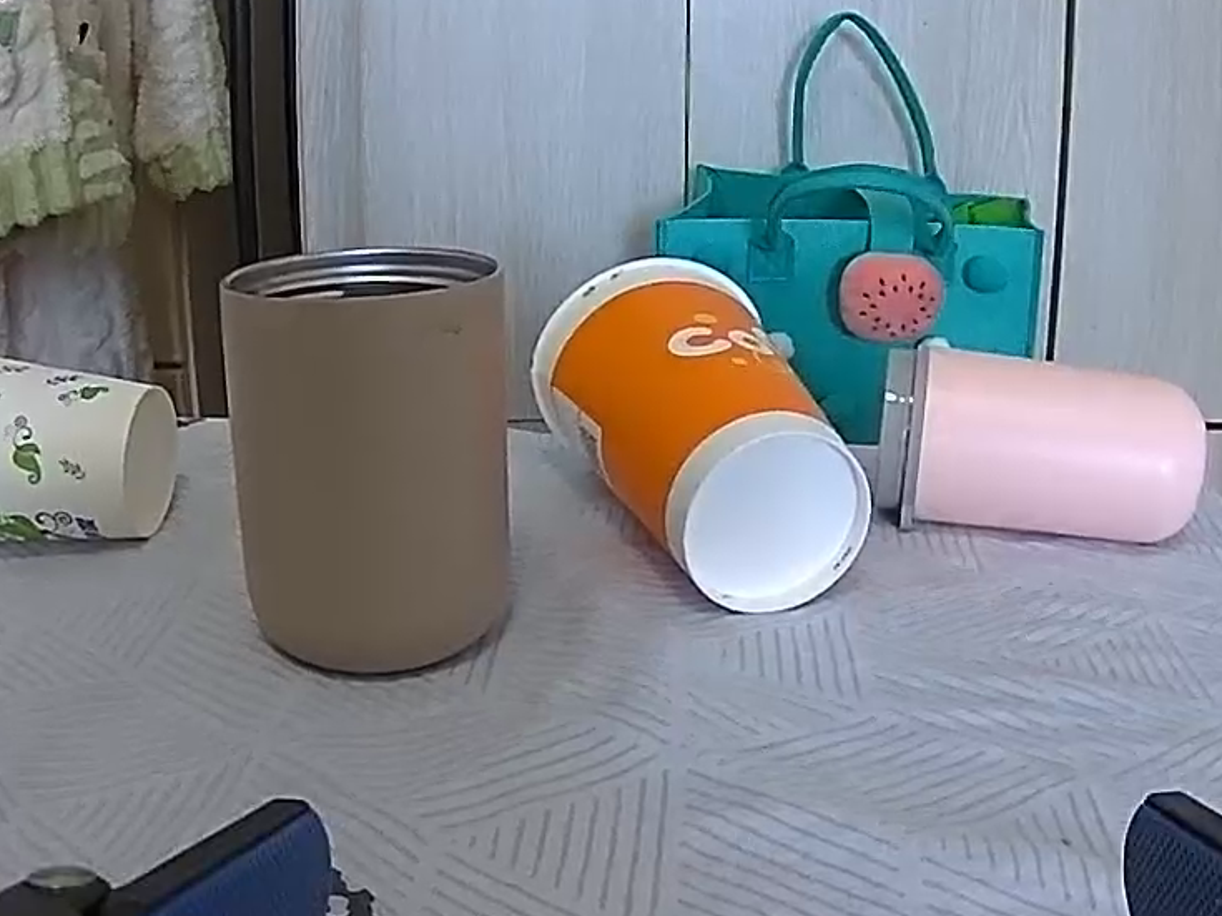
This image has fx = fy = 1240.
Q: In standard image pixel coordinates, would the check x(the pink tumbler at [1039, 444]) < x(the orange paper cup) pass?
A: no
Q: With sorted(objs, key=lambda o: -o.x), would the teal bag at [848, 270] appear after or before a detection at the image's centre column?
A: before
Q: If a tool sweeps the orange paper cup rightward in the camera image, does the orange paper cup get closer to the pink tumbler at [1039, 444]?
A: yes
